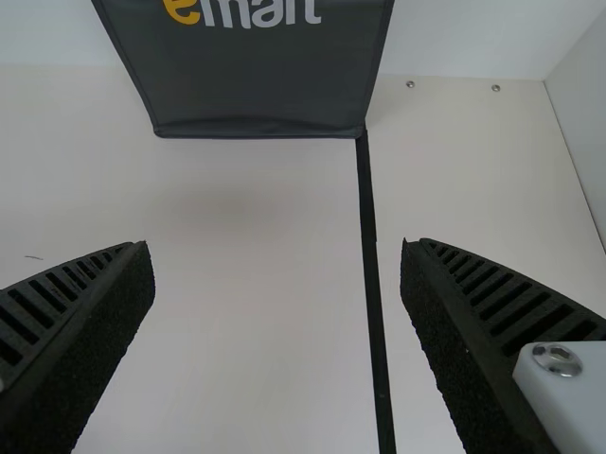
Prompt: The point at column 200, row 83 vs the point at column 56, row 288: is the first one nearer the camera?
Response: no

Prompt: Is the point at column 129, row 269 farther from the camera than the point at column 410, row 34?
Response: no

Prompt: How much distance separates the camera from the point at column 226, row 136? I need it in cm. Answer in a sentence.
Response: The point at column 226, row 136 appears at a camera distance of 52.3 centimetres.

Prompt: depth of the point at column 578, row 219
I need it in cm. Answer in a sentence.
Response: From the viewpoint of this photo, the point at column 578, row 219 is 49.8 centimetres away.

Prompt: Find the distance between the point at column 238, row 152 and the camera. I need it in cm. Answer in a sentence.
Response: Seen from the camera, the point at column 238, row 152 lies at a depth of 52.0 centimetres.

